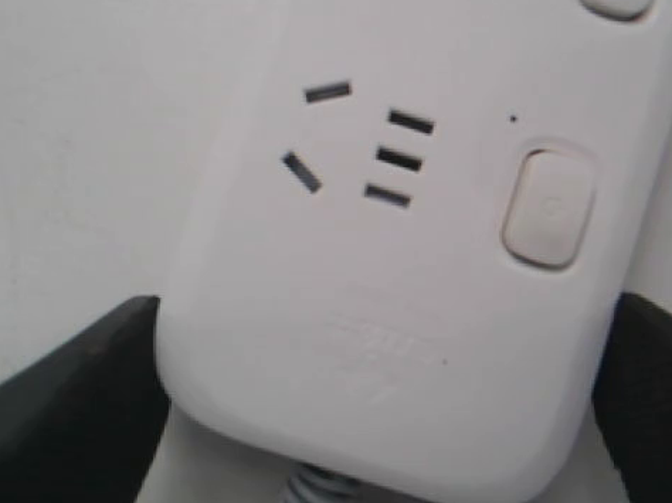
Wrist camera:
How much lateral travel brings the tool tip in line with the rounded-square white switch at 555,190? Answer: Right: 2.7 centimetres
